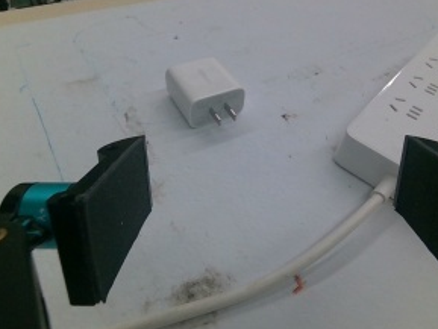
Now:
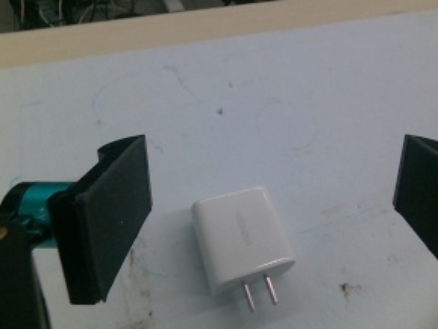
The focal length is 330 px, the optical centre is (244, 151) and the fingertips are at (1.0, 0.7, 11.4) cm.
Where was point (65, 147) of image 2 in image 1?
[59, 67]
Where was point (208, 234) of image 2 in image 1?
[180, 82]
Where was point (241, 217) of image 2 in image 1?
[202, 71]
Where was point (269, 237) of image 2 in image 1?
[223, 80]
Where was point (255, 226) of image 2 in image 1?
[212, 75]
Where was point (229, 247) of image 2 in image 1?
[196, 86]
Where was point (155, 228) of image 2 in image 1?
[141, 100]
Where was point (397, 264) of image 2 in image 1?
[320, 102]
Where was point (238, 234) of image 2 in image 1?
[201, 79]
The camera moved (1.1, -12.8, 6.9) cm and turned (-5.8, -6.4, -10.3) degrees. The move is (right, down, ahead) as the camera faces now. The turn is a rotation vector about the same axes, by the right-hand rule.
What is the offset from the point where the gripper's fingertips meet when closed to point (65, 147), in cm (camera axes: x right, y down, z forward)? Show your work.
In image 1: (59, 67)
Lens distortion: small
With the camera's turn undone = (59, 67) rotated by (5.8, 6.4, 10.3) degrees = (119, 8)
Shift in y = 8 - 147 = -139 px
Pixels from centre = 8 - 151 = -143 px
Depth = (focal length · move down - pixels from centre · move ahead) / shift = (330 · (-12.8) - (-143) · 6.9) / (-139) = (-4224 - (-986.7)) / (-139) = -3237.3 / (-139) = 23.3 cm
Right of the camera = (x - centre x) · depth / focal length = (65 - 244) · 23.3 / 330 = -12.6 cm
Down from the camera = (y - centre y) · depth / focal length = (147 - 151) · 23.3 / 330 = -0.3 cm
From the fingertips = (right, down, depth) - fingertips = (-12.6, -0.3, 23.3) - (1.0, 0.7, 11.4) = (-13.6, -1.0, 11.9) cm
Between the fingers? no
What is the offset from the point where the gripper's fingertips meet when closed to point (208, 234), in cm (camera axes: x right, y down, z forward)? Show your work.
In image 1: (180, 82)
Lens distortion: small
With the camera's turn undone = (180, 82) rotated by (5.8, 6.4, 10.3) degrees = (233, 40)
Shift in y = 40 - 234 = -194 px
Pixels from centre = 40 - 151 = -111 px
Depth = (focal length · move down - pixels from centre · move ahead) / shift = (330 · (-12.8) - (-111) · 6.9) / (-194) = (-4224 - (-765.9)) / (-194) = -3458.1 / (-194) = 17.8 cm
Right of the camera = (x - centre x) · depth / focal length = (208 - 244) · 17.8 / 330 = -1.9 cm
Down from the camera = (y - centre y) · depth / focal length = (234 - 151) · 17.8 / 330 = 4.5 cm
From the fingertips = (right, down, depth) - fingertips = (-1.9, 4.5, 17.8) - (1.0, 0.7, 11.4) = (-2.9, 3.8, 6.4) cm
Between the fingers? no
